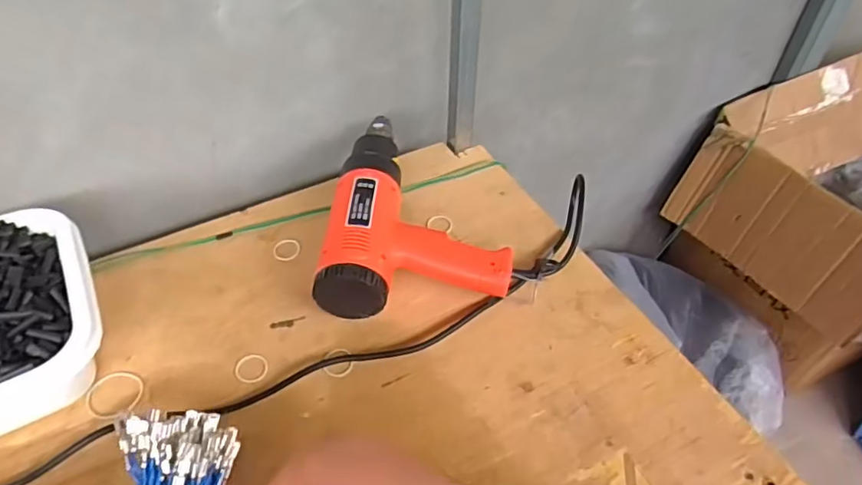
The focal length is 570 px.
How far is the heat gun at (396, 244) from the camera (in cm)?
62.1
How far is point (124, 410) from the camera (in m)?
0.508
